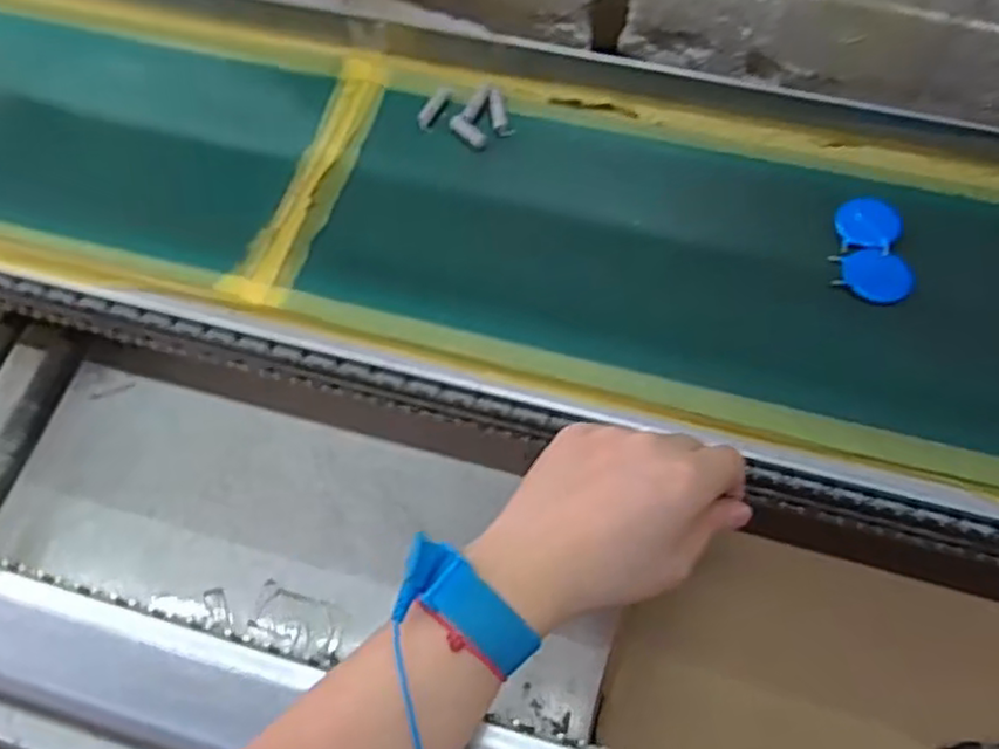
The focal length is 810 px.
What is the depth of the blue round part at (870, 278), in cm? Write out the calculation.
Edges: (834, 278), (915, 278)
Actual size ≈ 4.1 cm
Apparent size = 915 - 834 = 81 px
Distance from the camera = focal length × actual size / apparent size = 810 × 4.1 / 81 = 41.0 cm
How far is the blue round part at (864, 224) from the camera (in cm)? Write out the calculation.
Edges: (833, 224), (903, 224)
Actual size ≈ 3.7 cm
Apparent size = 903 - 833 = 70 px
Distance from the camera = focal length × actual size / apparent size = 810 × 3.7 / 70 = 42.8 cm
